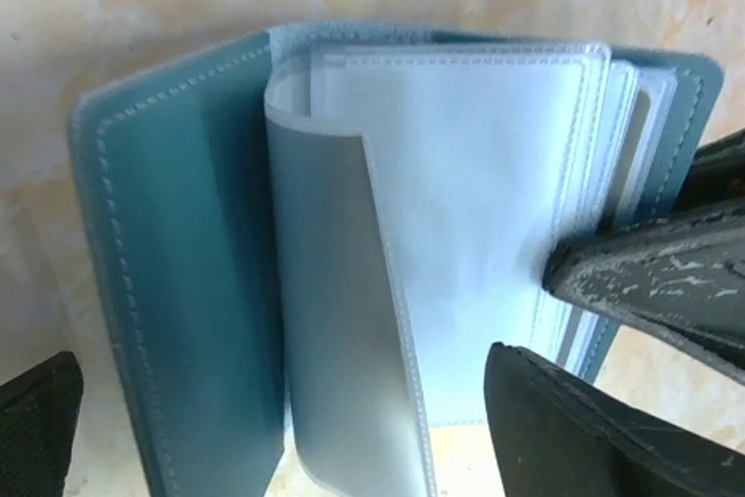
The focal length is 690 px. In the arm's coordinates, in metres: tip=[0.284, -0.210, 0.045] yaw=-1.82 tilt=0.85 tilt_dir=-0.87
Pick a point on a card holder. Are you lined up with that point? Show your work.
Card holder: at (241, 188)
Going straight down, the gripper lands at: (293, 365)
Offset right in the picture: about -0.013 m
Offset up in the picture: about 0.038 m
Picture right, in the arm's axes = (cos(yaw), sin(yaw)) = (cos(-1.82), sin(-1.82)) = (-0.247, -0.969)
Picture up, in the arm's axes = (-sin(yaw), cos(yaw)) = (0.969, -0.247)
Move = offset right * picture right + offset up * picture up = -0.013 * (-0.247, -0.969) + 0.038 * (0.969, -0.247) = (0.040, 0.003) m
Target = tip + move = (0.284, -0.210) + (0.040, 0.003) = (0.324, -0.207) m
Length of the move = sqrt(0.040^2 + 0.003^2) = 0.040 m
Lined up (within 0.02 m)? 0.040 >= 0.02, so no
